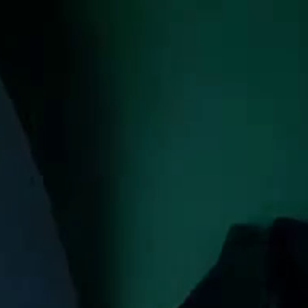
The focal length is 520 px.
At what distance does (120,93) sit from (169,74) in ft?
0.04

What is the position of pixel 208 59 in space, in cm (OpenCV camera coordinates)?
(1.2, -2.1, 11.6)

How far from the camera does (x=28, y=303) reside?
0.402 ft

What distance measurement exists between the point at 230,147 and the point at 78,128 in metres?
0.04

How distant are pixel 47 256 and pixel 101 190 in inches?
0.76

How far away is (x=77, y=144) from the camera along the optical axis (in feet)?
0.42

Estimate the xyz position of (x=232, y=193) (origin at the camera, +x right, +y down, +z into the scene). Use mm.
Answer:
(17, 9, 113)

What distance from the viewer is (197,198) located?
116 millimetres

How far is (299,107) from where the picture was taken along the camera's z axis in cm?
10.9

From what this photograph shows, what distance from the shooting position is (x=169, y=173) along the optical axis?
0.388 ft

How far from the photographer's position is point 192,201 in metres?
0.12

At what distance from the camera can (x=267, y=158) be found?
111mm

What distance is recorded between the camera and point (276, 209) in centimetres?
11.0

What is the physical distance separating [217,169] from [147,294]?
0.03 meters

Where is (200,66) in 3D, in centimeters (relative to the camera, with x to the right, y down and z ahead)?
(1.1, -2.0, 11.6)

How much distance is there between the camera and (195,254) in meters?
0.12
